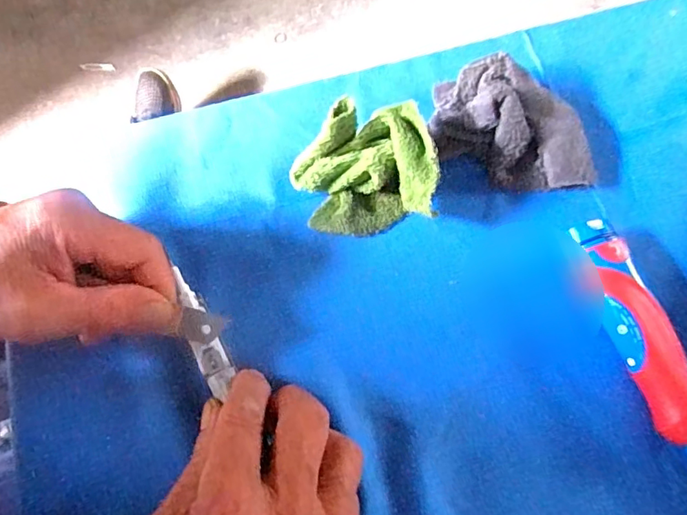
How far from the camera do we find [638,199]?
1.139ft

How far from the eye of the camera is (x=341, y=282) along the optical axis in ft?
1.043

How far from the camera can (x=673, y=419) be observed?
27.1 cm

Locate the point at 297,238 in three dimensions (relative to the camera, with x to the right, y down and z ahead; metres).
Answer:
(-0.030, -0.012, 0.329)

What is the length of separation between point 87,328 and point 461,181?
9.48 inches

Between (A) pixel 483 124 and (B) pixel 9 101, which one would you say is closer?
(A) pixel 483 124

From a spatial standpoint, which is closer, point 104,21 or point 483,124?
point 483,124

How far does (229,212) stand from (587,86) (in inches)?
10.93

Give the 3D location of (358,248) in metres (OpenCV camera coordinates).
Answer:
(0.009, -0.006, 0.327)

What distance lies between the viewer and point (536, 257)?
0.320 metres

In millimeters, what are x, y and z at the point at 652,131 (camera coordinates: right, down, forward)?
(221, -90, 368)

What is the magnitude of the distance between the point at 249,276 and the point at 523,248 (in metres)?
0.174

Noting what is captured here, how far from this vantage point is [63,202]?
0.847 ft

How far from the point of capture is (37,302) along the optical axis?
0.814ft

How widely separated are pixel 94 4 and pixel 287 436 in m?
1.401

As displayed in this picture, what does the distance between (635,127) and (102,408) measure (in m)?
0.461

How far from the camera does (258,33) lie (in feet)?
4.063

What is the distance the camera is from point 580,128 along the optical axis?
0.341 m

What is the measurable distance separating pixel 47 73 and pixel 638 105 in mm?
1225

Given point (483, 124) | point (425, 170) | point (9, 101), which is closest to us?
point (425, 170)

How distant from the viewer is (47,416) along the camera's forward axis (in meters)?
0.402

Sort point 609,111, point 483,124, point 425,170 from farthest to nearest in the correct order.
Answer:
point 609,111, point 483,124, point 425,170

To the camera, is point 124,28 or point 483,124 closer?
point 483,124
